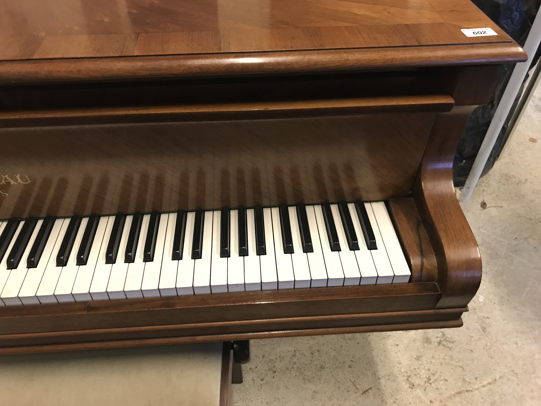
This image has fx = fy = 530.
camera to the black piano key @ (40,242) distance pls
The z-distance from the camera to the black piano key @ (40,242) is 74.3cm.

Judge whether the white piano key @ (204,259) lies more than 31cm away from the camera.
yes

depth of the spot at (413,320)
Relative to the camera, the spot at (413,320) sits at a depth of 75.5cm.

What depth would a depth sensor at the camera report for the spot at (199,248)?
Looking through the camera, the spot at (199,248) is about 73.0cm away.

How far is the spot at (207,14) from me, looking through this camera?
The spot at (207,14) appears at a camera distance of 71.7cm.

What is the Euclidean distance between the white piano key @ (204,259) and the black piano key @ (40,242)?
Taking depth into account, the white piano key @ (204,259) and the black piano key @ (40,242) are 23.3cm apart.

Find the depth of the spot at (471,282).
The distance between the lens and the spot at (471,282) is 68.7cm.

